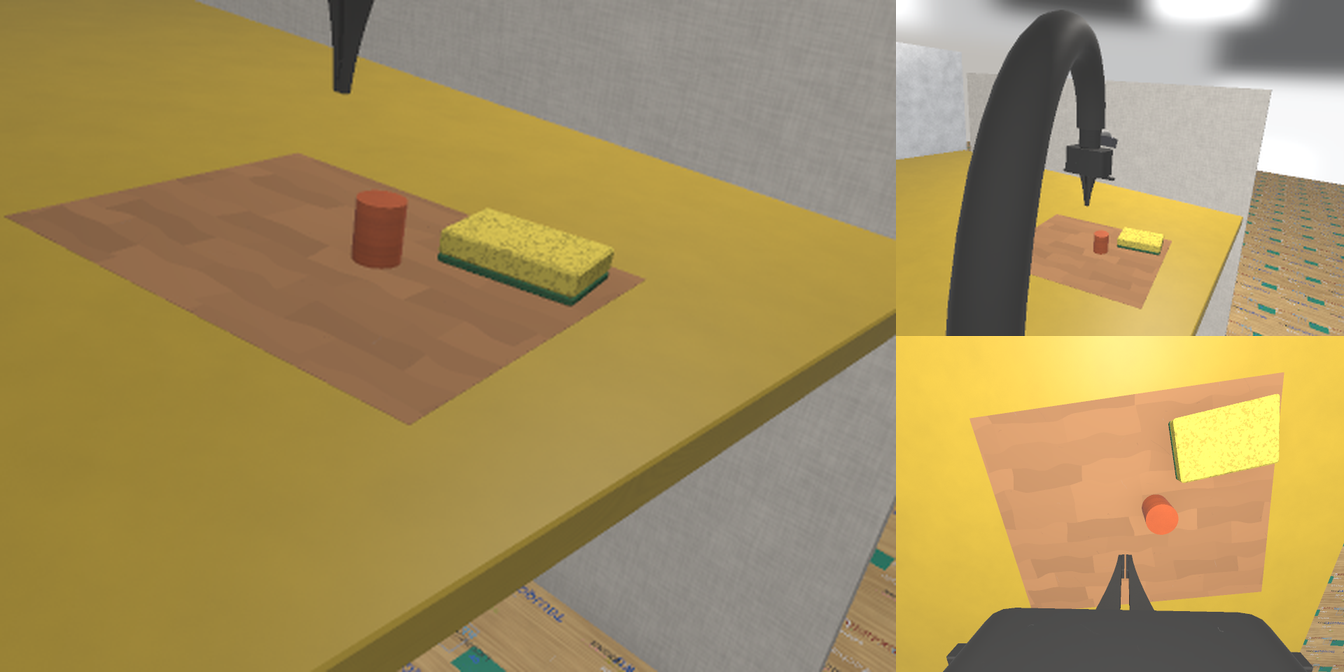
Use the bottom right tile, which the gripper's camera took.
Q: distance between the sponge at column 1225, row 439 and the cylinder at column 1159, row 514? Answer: Best guess: 105 mm.
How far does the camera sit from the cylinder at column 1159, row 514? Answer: 201 mm, roughly.
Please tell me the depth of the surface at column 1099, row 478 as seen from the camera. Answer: About 235 mm from the camera.
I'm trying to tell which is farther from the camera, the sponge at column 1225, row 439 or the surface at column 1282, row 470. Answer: the surface at column 1282, row 470
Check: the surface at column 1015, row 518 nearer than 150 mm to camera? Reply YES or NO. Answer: NO
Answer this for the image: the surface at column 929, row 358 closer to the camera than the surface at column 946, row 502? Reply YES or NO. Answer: YES
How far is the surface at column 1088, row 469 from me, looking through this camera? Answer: Roughly 232 mm.
